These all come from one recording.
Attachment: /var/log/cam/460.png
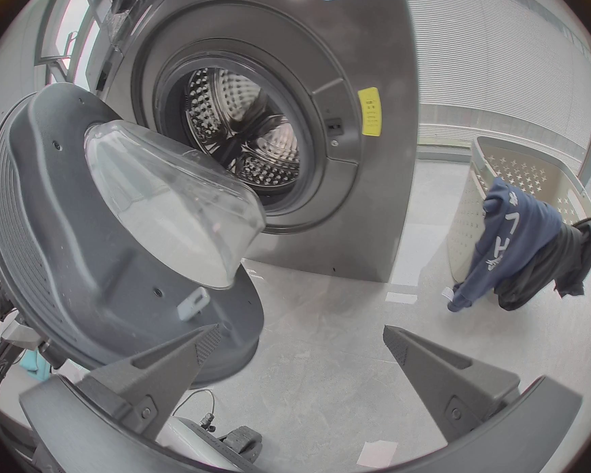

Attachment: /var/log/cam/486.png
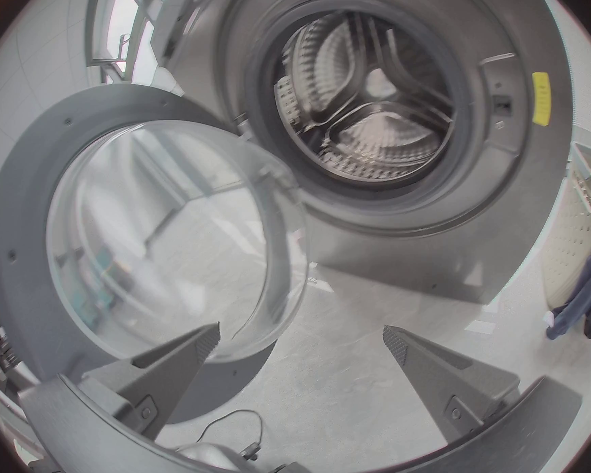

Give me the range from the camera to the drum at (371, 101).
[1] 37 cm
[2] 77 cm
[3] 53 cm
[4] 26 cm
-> 1
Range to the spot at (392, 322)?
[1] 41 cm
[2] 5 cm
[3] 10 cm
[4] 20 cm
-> 1
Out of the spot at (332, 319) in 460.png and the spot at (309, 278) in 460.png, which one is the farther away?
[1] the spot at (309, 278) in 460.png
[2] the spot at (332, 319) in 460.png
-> 1
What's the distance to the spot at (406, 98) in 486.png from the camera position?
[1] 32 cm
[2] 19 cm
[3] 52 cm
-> 1
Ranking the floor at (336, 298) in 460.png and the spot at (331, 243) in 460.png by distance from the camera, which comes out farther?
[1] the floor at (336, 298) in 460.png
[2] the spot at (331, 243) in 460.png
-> 1
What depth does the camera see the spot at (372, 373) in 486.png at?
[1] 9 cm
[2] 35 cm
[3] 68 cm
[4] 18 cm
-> 2
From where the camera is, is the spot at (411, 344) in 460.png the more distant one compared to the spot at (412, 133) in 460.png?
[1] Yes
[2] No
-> 2
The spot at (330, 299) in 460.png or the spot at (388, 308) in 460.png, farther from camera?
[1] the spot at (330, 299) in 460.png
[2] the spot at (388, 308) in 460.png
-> 1
